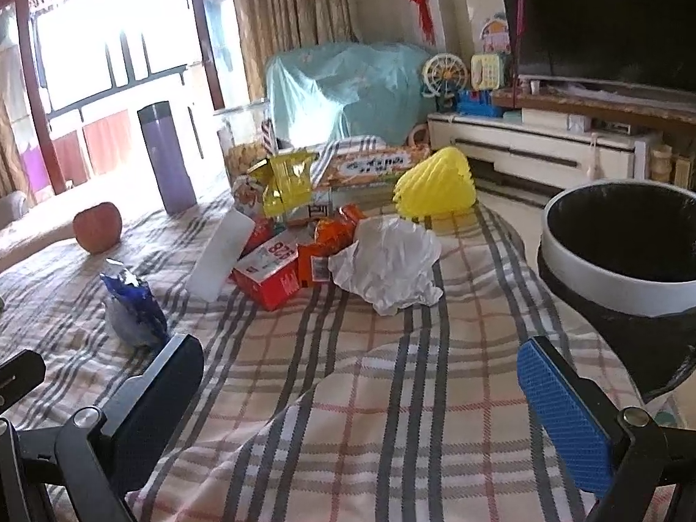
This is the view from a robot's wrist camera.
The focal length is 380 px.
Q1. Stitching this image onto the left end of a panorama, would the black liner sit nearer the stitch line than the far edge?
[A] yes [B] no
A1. A

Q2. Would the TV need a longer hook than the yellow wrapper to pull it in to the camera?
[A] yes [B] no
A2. A

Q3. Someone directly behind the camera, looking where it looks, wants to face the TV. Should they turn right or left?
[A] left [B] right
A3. B

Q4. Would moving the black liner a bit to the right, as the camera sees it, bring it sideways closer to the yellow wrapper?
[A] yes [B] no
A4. B

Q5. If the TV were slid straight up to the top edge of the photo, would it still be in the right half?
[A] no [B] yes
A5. B

